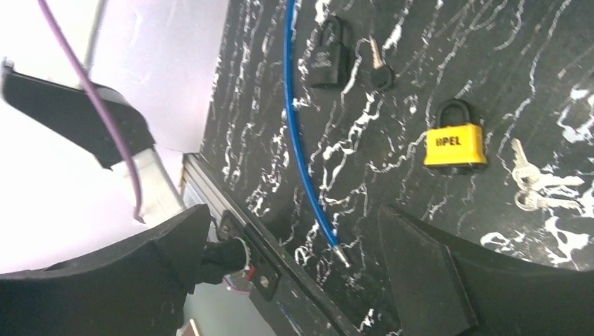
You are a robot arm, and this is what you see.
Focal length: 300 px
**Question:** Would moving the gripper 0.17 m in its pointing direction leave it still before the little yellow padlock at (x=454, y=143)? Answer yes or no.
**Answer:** No.

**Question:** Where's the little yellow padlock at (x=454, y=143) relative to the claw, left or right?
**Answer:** right

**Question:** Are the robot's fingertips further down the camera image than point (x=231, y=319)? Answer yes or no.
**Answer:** No.

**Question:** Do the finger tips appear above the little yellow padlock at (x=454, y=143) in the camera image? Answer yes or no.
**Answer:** No.

